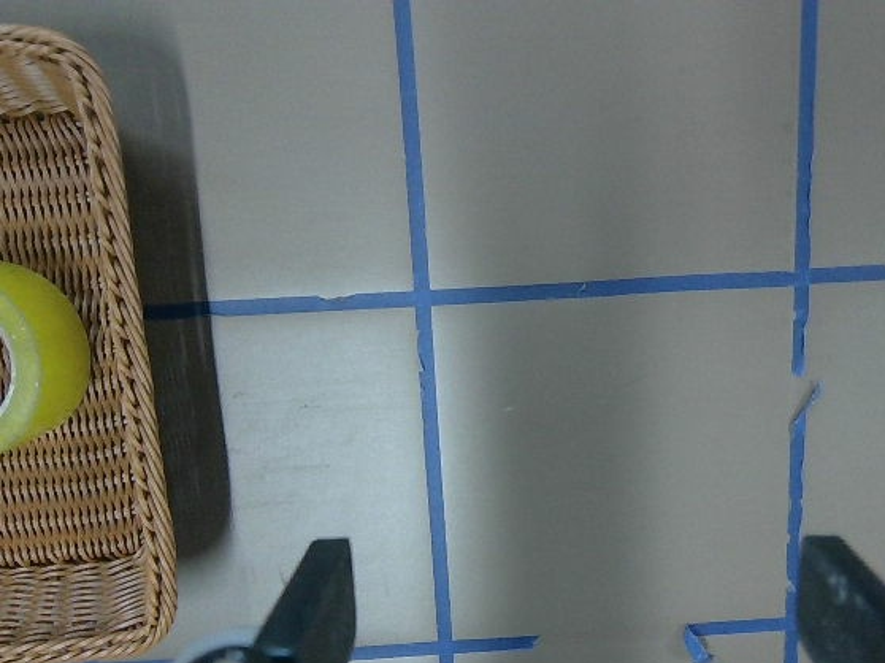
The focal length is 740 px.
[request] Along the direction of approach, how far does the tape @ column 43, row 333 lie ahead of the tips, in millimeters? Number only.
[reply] 252
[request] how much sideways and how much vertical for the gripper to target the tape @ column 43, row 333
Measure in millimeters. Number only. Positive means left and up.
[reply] 282, 10
